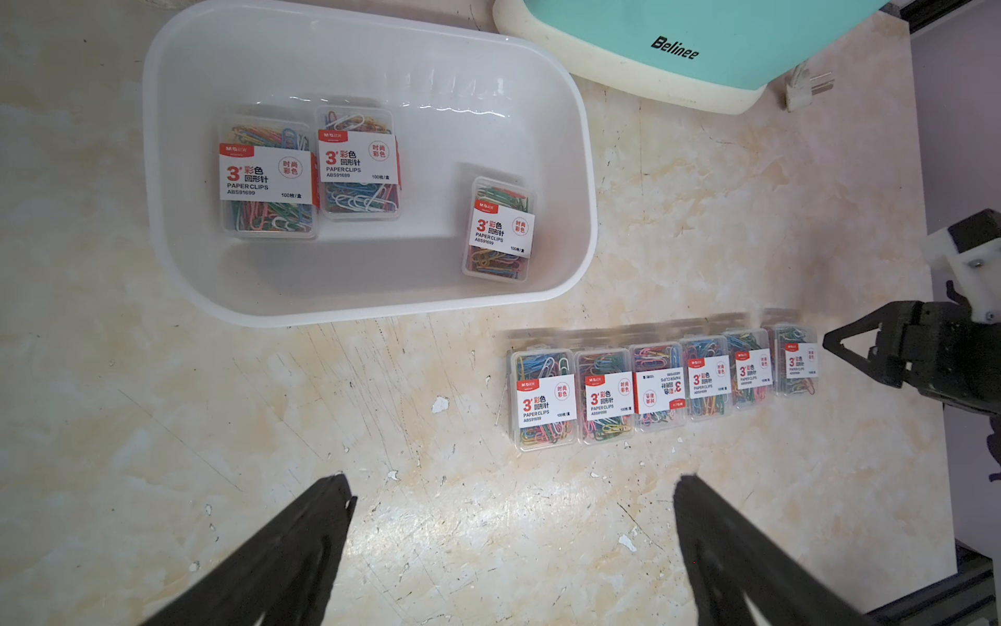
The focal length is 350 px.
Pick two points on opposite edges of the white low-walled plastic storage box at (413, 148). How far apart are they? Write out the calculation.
Real size ≈ 24.4 cm
Endpoints: (146, 171), (587, 134)
Size in the image = √((587 − 146)² + (171 − 134)²) = 443 px
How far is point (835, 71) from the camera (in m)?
0.42
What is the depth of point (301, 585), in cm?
8.1
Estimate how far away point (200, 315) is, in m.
0.22
